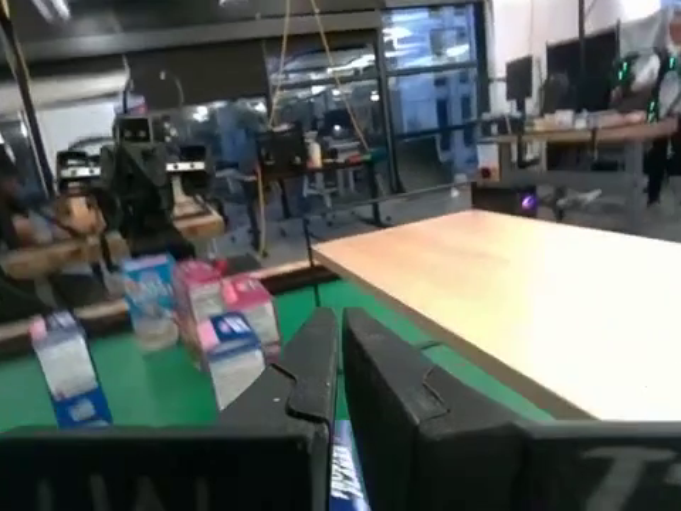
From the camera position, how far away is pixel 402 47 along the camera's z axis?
4.433 m

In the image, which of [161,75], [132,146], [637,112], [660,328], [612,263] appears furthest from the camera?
[161,75]

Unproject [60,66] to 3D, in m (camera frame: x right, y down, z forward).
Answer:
(-2.203, -1.490, 3.433)

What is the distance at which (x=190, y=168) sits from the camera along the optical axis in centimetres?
55.4

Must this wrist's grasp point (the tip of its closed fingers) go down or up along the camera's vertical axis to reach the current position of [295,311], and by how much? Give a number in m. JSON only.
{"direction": "down", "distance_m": 0.057}

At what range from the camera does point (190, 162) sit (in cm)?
55.6

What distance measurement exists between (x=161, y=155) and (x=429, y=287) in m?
0.391

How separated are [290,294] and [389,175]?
398.5 cm

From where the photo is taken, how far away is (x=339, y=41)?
425.5cm

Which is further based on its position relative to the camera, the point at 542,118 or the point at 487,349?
the point at 542,118

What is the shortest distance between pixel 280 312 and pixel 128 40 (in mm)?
3883

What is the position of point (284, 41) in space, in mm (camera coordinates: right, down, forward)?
(-507, -1910, 4085)

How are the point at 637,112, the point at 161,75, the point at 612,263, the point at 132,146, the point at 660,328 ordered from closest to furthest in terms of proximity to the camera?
the point at 660,328, the point at 612,263, the point at 132,146, the point at 637,112, the point at 161,75

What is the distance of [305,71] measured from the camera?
4.185 metres

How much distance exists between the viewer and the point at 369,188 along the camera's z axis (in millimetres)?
4501

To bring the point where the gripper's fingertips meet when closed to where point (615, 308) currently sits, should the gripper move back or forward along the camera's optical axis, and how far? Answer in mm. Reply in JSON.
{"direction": "forward", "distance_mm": 117}

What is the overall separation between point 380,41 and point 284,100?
1.095 meters

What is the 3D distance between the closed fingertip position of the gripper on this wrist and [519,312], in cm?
15.3

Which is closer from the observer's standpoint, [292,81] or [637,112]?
[637,112]

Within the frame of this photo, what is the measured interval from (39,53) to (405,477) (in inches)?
173.34

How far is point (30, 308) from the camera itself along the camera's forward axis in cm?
68.8

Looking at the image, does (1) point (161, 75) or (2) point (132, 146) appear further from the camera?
(1) point (161, 75)

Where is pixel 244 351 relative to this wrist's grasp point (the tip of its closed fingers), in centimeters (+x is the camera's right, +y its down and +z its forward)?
(-7.0, 5.0, 21.4)

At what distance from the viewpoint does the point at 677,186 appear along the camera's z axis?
10.802ft

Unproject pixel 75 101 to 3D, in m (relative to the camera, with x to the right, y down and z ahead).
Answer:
(-2.107, -1.226, 3.492)

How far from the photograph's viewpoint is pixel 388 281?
0.307 meters

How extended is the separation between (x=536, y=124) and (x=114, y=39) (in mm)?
3355
